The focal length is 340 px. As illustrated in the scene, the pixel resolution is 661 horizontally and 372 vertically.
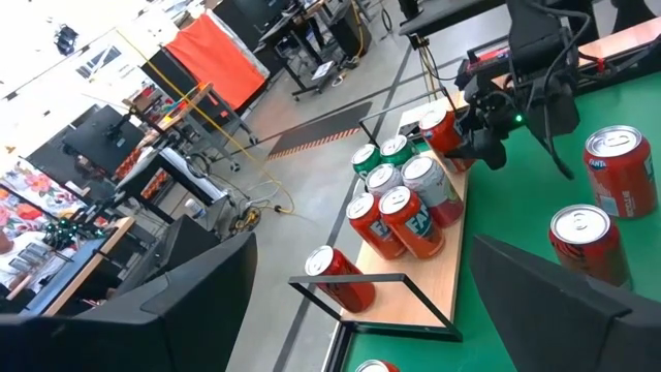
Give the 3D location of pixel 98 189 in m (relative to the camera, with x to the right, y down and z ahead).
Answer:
(-2.227, 0.006, 3.142)

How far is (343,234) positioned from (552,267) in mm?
2127

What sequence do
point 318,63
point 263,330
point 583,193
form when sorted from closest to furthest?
point 583,193 < point 263,330 < point 318,63

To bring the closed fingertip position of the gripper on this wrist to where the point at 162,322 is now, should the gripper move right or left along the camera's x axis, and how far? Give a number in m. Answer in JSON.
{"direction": "left", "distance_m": 0.040}

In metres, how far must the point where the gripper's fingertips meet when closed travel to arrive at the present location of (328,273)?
0.409

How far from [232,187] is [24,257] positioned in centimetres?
186.3

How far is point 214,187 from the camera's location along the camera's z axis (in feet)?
11.812

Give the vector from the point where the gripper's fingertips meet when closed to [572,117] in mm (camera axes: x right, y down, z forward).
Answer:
(301, -112, 321)

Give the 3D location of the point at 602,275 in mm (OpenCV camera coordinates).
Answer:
(301, 97, 370)

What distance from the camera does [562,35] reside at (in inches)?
17.95

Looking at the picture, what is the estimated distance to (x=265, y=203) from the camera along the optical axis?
125.98 inches

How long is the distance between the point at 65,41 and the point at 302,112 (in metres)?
3.345

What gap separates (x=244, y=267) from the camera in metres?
0.094

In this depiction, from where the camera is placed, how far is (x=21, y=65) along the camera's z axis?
4059 mm

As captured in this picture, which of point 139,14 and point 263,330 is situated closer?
point 263,330

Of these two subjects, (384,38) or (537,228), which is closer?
(537,228)

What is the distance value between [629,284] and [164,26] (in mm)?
6262

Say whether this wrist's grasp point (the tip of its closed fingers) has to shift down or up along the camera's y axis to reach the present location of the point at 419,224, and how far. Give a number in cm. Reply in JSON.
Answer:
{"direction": "down", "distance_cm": 3.5}

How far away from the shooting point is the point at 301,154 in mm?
3452

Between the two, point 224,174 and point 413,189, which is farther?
point 224,174

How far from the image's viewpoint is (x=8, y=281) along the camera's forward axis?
2503mm

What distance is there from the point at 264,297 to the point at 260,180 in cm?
165.7

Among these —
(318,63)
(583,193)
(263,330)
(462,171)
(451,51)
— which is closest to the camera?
(583,193)

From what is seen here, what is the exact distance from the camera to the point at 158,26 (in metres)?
5.141

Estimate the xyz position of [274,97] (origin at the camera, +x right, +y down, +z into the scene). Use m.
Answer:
(-0.987, -1.523, 5.577)

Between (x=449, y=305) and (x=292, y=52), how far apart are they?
4.782m

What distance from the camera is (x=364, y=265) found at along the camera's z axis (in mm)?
633
